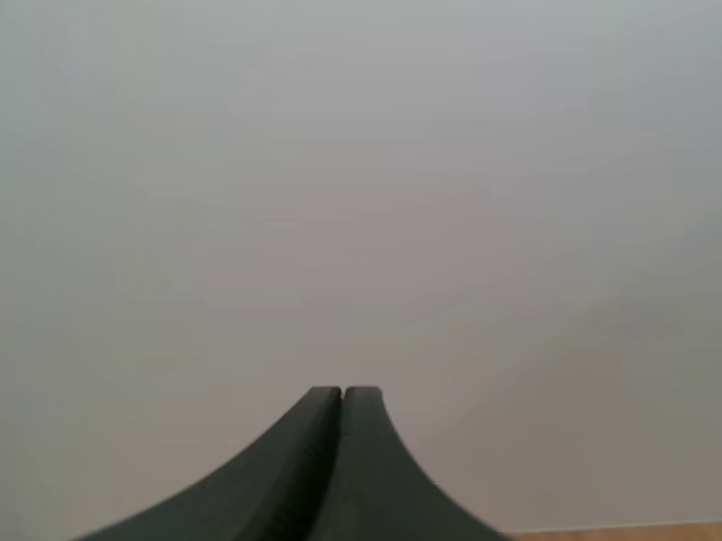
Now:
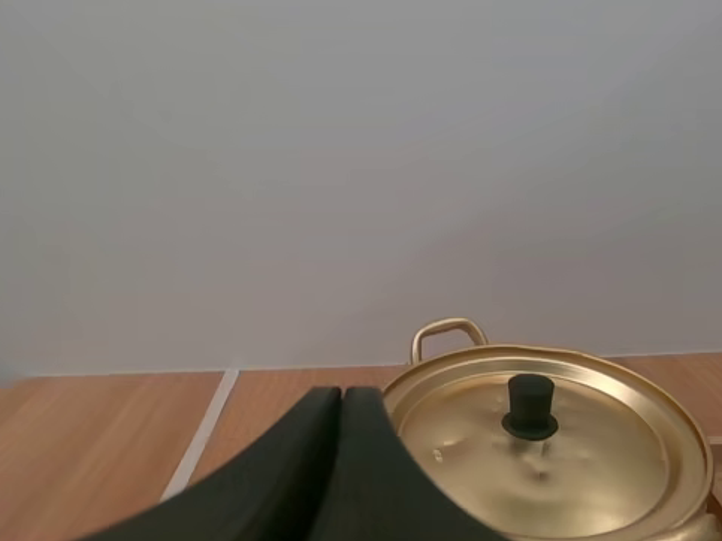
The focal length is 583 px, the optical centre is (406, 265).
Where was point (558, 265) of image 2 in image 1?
[523, 459]
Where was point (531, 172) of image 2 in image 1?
[498, 389]
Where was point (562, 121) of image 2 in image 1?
[521, 352]
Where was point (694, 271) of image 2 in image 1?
[634, 461]
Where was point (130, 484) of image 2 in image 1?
out of view
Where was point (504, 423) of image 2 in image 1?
out of view
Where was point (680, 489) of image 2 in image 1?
out of view
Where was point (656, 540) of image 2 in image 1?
out of view
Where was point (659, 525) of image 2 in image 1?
out of view
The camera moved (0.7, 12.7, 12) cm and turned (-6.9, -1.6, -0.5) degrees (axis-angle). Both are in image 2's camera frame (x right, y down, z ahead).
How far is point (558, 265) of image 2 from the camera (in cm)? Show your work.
Match in image 1: (523, 459)
Lens distortion: small
Corrected for the turn = (523, 459) rotated by (6.9, 1.6, 0.5) degrees = (535, 386)
Shift in y = 386 - 265 = 121 px
Pixels from centre = 386 - 265 = 121 px
Depth = (focal length · move down - pixels from centre · move ahead) / shift = (583 · 12.7 - 121 · 12) / 121 = (7404.1 - 1452) / 121 = 5952.1 / 121 = 49.2 cm
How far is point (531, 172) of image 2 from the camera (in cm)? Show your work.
Match in image 1: (498, 389)
Lens distortion: small
Corrected for the turn = (498, 389) rotated by (6.9, 1.6, 0.5) degrees = (512, 318)
Shift in y = 318 - 172 = 146 px
Pixels from centre = 318 - 265 = 53 px
Depth = (focal length · move down - pixels from centre · move ahead) / shift = (583 · 12.7 - 53 · 12) / 146 = (7404.1 - 636) / 146 = 6768.1 / 146 = 46.4 cm
